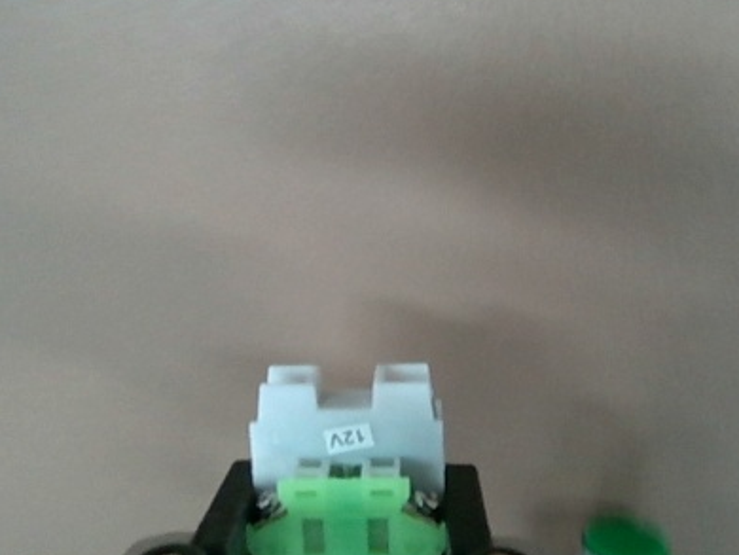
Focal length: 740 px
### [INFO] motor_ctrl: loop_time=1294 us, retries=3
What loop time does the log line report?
1294 us

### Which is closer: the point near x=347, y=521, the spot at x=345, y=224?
The point near x=347, y=521.

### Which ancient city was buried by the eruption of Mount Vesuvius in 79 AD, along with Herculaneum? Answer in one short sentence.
The city of Pompeii was buried by the eruption.

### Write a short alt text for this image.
Gripper over a plain surface, green object nearby

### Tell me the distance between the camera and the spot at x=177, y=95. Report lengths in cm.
Approx. 20.9 cm.

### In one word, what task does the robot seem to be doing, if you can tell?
Unclear

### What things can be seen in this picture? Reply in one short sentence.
A white and bright green gripper with black side parts is in front of a plain beige-grey surface, with a round green object near the bottom right.

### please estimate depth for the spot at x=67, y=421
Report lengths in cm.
Approx. 24.6 cm.

